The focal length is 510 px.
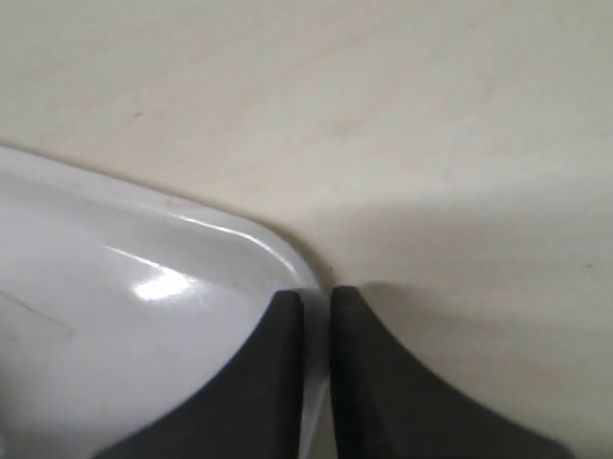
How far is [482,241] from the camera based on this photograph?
0.420 ft

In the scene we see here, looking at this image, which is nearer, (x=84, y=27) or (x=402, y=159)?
(x=402, y=159)

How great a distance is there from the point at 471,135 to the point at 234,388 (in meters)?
0.088

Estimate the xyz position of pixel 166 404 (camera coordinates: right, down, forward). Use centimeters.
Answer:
(-3.8, 4.8, 14.3)

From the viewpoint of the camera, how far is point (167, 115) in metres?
0.148

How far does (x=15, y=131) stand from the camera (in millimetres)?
160

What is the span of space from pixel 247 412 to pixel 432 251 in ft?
0.253

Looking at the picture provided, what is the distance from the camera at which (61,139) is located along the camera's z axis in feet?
0.509

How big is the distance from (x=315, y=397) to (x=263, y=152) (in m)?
0.066

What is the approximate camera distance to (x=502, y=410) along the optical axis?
4.98 inches

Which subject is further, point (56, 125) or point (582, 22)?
point (56, 125)

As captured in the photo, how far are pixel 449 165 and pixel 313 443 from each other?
0.079 meters

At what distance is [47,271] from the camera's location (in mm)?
149

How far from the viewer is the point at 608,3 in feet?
0.400

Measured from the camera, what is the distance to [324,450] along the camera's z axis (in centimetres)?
13.4

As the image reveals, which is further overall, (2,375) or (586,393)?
(2,375)

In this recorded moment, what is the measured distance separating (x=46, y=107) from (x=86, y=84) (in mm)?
16

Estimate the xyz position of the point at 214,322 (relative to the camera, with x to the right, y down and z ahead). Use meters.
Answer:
(-0.025, 0.025, 0.139)

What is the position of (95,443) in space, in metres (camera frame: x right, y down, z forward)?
(-0.059, 0.060, 0.147)

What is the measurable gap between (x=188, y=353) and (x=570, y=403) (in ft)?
0.314

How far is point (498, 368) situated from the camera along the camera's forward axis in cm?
12.7
